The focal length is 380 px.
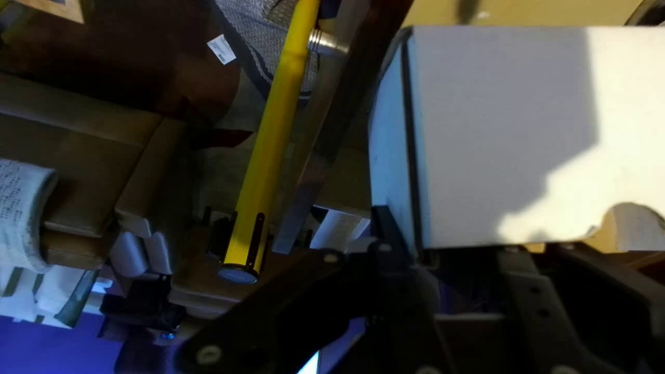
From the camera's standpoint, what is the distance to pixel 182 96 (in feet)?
5.727

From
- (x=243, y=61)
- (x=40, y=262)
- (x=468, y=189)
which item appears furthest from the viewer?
(x=243, y=61)

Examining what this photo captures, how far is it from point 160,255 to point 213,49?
1.007 m

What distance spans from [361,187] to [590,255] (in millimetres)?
251

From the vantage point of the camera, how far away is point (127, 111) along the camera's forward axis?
5.318 feet

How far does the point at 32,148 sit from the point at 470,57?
1744 mm

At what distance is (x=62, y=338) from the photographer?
3.672 meters

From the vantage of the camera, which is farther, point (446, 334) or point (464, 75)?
point (464, 75)

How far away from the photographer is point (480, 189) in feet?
0.385

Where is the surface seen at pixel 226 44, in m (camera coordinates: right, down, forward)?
(-0.419, -0.560, 1.477)

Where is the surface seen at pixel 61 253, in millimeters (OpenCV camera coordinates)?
(-923, 220, 1288)

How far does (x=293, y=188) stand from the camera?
276 mm

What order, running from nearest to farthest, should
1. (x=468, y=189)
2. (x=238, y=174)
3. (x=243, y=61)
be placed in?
(x=468, y=189) → (x=243, y=61) → (x=238, y=174)

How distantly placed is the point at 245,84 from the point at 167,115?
0.474m

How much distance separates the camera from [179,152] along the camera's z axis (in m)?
1.667

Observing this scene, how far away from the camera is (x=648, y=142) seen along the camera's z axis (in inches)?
4.85

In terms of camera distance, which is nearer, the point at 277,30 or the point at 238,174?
the point at 277,30

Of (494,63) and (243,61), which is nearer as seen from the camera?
(494,63)

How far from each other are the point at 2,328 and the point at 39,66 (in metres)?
3.205

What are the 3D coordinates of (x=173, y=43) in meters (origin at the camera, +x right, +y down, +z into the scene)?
(-0.642, -0.579, 1.518)

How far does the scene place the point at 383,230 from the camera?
5.67 inches

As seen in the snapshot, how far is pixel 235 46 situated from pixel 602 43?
4.946 feet

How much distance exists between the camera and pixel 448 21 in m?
0.271
